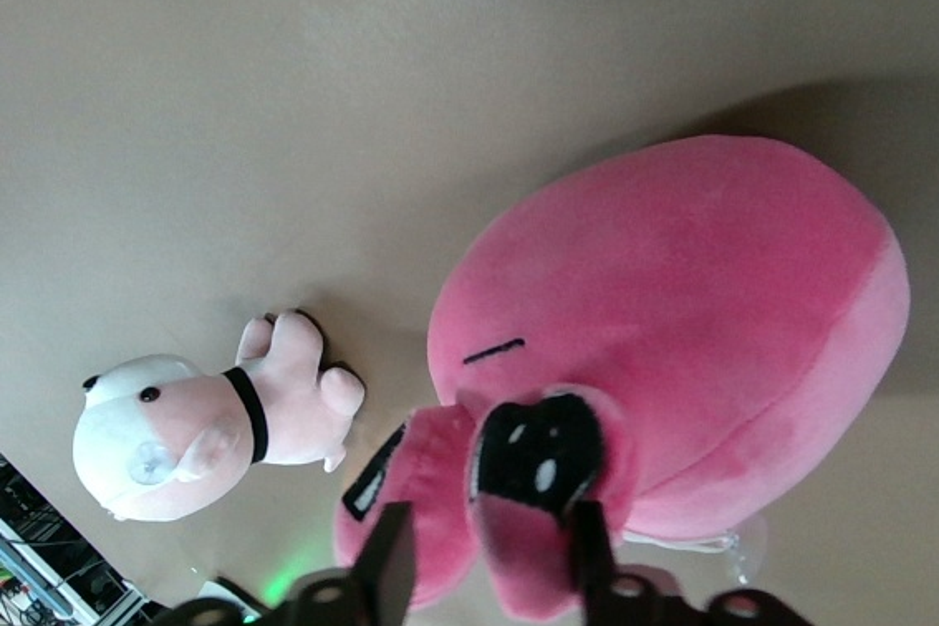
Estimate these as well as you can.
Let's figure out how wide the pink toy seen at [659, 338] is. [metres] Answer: 0.124
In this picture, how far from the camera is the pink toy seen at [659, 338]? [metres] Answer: 0.173
